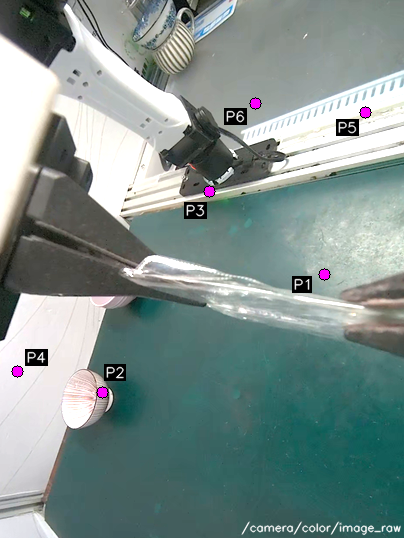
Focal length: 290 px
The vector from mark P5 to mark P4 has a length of 75 cm.
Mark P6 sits 64 cm from the camera.
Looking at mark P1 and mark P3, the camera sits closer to mark P1.
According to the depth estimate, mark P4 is 59 cm from the camera.
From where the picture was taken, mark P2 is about 52 cm away.
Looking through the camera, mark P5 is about 47 cm away.
